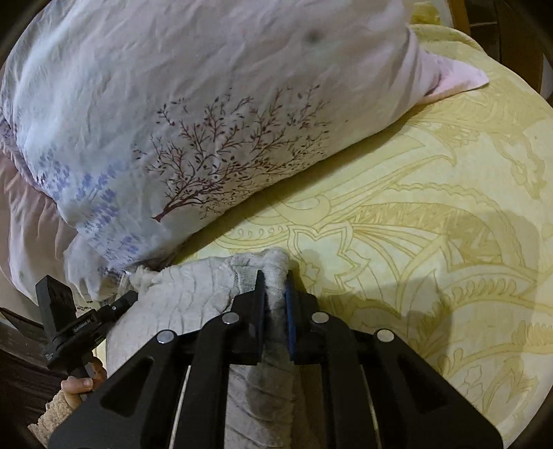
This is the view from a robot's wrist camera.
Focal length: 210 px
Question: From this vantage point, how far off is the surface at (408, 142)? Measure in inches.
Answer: Depth: 4.8 inches.

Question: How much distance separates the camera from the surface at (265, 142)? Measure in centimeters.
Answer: That's 11.3 centimeters.

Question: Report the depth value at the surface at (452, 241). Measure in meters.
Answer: It's about 0.089 meters away.

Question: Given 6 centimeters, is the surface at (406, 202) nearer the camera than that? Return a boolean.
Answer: False

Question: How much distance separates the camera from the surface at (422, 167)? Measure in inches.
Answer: The surface at (422, 167) sits about 4.4 inches away.

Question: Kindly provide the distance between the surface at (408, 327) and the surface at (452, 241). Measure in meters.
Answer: Around 0.053 meters.

